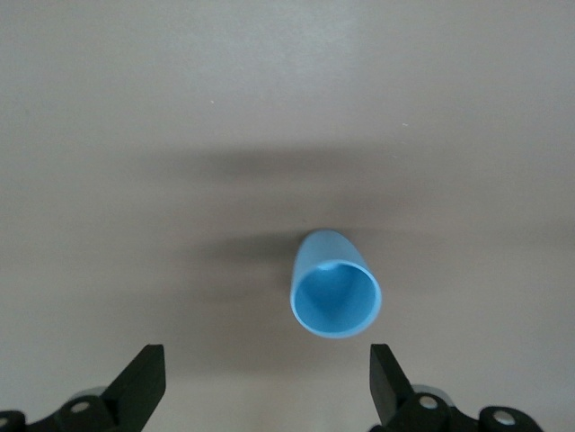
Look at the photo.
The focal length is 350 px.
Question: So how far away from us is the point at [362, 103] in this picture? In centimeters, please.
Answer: 33.6 cm.

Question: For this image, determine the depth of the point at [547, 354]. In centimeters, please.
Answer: 45.5 cm.

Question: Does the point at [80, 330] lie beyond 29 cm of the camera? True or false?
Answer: True.

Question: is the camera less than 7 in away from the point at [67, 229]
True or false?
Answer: False.

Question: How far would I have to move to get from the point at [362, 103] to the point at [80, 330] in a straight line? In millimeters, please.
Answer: 424 mm.

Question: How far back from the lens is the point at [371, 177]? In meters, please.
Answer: 0.364 m.

